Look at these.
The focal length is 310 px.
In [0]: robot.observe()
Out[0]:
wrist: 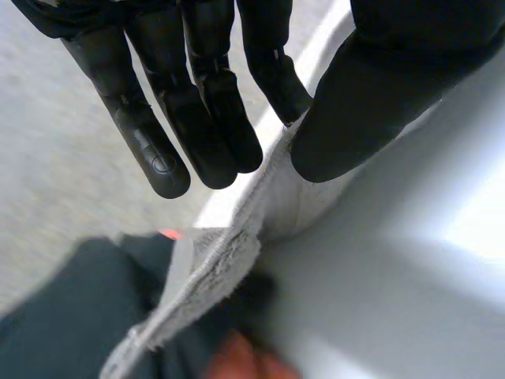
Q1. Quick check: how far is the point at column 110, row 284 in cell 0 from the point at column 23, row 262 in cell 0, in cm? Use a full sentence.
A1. Measured in 3D, the distance from the point at column 110, row 284 in cell 0 to the point at column 23, row 262 in cell 0 is 43.1 centimeters.

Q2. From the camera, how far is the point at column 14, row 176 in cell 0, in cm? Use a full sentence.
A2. The camera is separated from the point at column 14, row 176 in cell 0 by 52.3 centimeters.

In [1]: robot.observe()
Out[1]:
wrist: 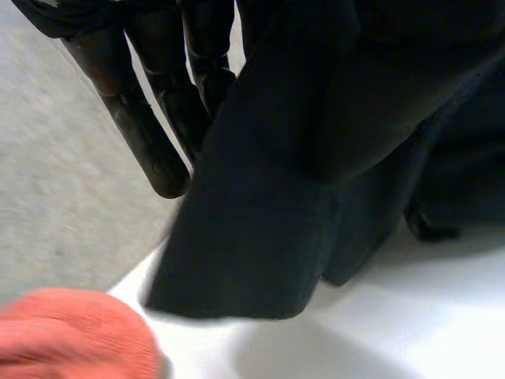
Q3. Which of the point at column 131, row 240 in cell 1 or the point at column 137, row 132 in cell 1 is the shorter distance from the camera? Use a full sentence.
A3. Comparing how far the point at column 131, row 240 in cell 1 and the point at column 137, row 132 in cell 1 are from the camera, the nearer is the point at column 137, row 132 in cell 1.

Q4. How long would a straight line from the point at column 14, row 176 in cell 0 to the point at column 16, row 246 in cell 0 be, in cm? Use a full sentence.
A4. The actual distance between the point at column 14, row 176 in cell 0 and the point at column 16, row 246 in cell 0 is close to 12.1 centimeters.

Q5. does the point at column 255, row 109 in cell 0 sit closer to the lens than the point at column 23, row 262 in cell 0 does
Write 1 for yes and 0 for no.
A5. 0

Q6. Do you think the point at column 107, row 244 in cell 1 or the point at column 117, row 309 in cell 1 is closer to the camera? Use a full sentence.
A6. Of the point at column 107, row 244 in cell 1 and the point at column 117, row 309 in cell 1, the camera is closer to the point at column 117, row 309 in cell 1.

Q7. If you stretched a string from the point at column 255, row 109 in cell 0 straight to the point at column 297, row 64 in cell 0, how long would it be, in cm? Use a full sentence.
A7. The distance of the point at column 255, row 109 in cell 0 from the point at column 297, row 64 in cell 0 is about 14.6 centimeters.

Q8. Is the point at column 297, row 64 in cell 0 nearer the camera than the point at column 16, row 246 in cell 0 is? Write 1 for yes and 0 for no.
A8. 0

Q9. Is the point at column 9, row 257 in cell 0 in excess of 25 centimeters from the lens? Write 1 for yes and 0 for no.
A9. 1

